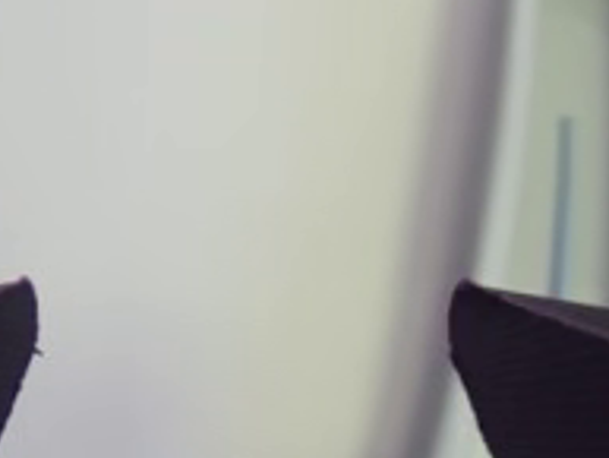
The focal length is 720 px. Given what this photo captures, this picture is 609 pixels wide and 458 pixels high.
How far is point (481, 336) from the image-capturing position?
3.91 inches

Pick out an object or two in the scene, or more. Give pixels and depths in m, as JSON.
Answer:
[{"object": "drawer tray", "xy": [601, 216], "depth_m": 0.292}]

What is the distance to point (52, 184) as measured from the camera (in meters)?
0.301

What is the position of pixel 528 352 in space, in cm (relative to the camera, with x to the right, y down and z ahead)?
(2.8, 1.6, 8.8)

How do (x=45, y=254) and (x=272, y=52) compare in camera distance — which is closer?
(x=45, y=254)

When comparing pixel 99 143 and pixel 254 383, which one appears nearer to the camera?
pixel 254 383

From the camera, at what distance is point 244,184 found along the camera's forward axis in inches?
11.83

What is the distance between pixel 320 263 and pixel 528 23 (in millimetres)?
126

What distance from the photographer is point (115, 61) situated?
324 millimetres

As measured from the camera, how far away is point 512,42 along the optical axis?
0.260 metres

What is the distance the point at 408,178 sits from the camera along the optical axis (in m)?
0.300

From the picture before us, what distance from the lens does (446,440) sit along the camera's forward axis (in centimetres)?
22.1

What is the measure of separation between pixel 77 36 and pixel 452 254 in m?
0.205

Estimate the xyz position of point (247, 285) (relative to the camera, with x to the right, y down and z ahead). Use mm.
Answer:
(-22, 23, 285)

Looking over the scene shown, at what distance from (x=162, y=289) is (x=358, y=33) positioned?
0.149 meters

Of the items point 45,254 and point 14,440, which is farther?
point 45,254

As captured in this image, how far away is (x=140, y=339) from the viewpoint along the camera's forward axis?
0.277 m

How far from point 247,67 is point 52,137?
0.095m
